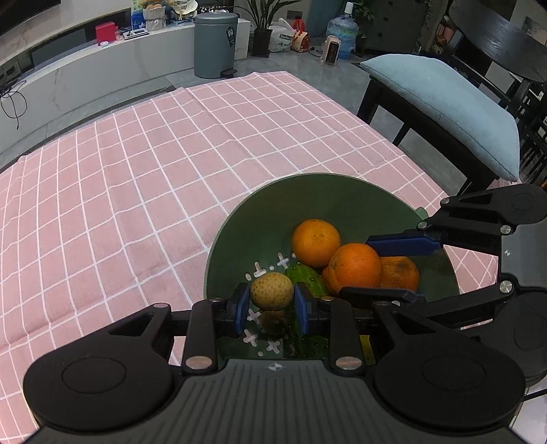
What is the direct line distance between the small tan fruit at (271, 291) and the point at (457, 293)? Reply in plain English.
Answer:
roughly 151 mm
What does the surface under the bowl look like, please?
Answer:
It is a table surface with a pale pink and white striped pattern.
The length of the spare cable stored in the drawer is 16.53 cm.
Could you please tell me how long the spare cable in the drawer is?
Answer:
16.53 cm
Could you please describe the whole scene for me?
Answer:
A bowl holding several round orange fruits and a dark green item sits on a table with a striped cover. A black gripper reaches in from the bottom with its fingers on either side of a small tan fruit, and another black gripper on the right is around an orange fruit. A dark chair with a blue-grey cushion, a plant and some containers can be seen in the background.
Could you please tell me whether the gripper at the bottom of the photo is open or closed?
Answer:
It is partly open, with its fingers apart on either side of a small round fruit.
